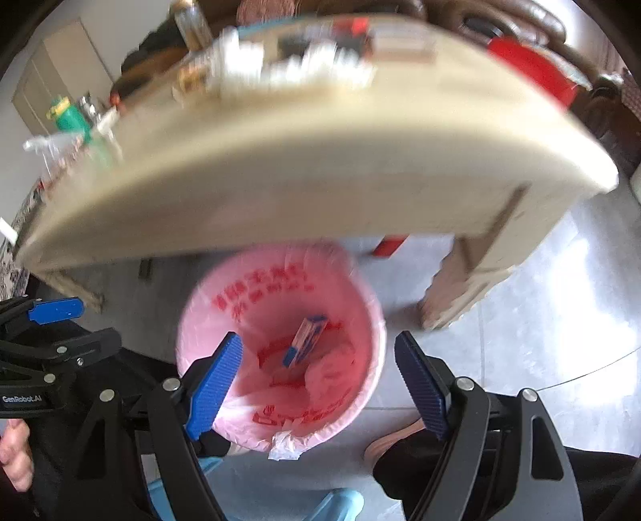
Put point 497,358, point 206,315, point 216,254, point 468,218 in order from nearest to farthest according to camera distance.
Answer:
1. point 468,218
2. point 206,315
3. point 497,358
4. point 216,254

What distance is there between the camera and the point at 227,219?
15.9cm

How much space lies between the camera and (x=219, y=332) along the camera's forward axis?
336mm

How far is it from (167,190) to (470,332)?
0.571 m

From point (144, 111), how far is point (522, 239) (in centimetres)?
48.8

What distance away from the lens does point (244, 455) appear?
0.417 metres

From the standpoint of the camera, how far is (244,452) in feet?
1.266

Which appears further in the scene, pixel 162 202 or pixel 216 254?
pixel 216 254

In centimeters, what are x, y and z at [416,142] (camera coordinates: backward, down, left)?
(-9.6, -6.0, -4.6)

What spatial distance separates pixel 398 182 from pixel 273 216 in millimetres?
84

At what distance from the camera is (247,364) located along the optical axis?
38.1 cm

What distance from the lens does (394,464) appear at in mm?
255

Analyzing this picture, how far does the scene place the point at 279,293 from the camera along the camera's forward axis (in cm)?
40.1

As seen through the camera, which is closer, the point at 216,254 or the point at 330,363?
the point at 330,363

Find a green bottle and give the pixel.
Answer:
(68,116)

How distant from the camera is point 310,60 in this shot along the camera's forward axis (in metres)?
0.116

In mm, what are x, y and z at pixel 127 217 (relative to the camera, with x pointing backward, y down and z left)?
(-148, -42, 150)

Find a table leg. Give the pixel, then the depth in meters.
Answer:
(469, 289), 0.269 meters

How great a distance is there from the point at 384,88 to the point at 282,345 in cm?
46.4
